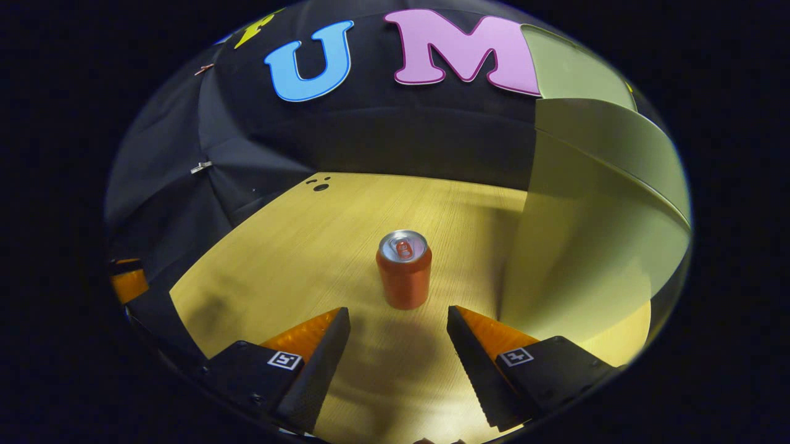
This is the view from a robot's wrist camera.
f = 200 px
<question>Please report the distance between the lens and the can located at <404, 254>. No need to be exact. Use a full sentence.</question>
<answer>The camera is separated from the can located at <404, 254> by 21 cm.</answer>
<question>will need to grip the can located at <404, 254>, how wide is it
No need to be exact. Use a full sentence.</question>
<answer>To grasp the can located at <404, 254>, the gripper must open about 6 cm.</answer>
